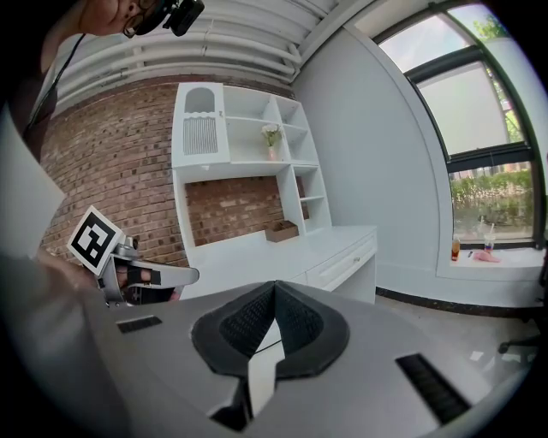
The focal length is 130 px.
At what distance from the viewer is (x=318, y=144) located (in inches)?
47.46

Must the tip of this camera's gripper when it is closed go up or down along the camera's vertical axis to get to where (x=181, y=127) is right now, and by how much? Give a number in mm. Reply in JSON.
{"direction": "up", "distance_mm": 542}

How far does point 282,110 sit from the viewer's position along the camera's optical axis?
38.80 inches

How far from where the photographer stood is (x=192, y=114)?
53.5cm

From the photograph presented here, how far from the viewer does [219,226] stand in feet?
2.944

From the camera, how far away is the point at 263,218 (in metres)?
1.063

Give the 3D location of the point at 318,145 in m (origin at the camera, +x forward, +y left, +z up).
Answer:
(1.218, -0.447, 0.758)

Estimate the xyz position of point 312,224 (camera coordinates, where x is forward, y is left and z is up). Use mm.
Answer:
(1139, -330, -62)

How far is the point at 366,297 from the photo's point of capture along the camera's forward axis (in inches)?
29.57

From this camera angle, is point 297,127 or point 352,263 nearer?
point 352,263

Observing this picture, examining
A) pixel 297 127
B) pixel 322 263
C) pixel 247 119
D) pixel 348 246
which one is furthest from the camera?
pixel 297 127

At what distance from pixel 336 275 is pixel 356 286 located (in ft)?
1.886

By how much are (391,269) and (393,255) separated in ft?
0.436

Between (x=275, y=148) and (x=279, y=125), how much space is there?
183mm

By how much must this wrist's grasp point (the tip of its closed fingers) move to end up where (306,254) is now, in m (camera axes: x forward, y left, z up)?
(0.433, -0.139, -0.107)

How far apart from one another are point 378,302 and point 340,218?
2.820ft

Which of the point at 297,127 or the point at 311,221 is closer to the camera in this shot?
the point at 297,127

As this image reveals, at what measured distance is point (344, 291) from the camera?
92.5 cm

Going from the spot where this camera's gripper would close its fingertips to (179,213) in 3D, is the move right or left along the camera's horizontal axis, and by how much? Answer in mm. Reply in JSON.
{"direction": "left", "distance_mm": 447}

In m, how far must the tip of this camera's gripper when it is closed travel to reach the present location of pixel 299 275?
0.323

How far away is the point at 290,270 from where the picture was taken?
419 mm

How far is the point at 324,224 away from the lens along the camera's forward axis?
3.371 feet

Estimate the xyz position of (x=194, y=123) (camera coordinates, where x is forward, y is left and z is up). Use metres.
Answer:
(0.549, 0.447, 0.522)

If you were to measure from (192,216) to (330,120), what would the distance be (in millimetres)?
1476

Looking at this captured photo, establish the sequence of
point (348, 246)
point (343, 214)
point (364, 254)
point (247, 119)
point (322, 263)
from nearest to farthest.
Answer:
1. point (322, 263)
2. point (348, 246)
3. point (364, 254)
4. point (247, 119)
5. point (343, 214)

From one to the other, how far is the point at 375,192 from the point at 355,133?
515mm

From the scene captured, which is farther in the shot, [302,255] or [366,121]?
[366,121]
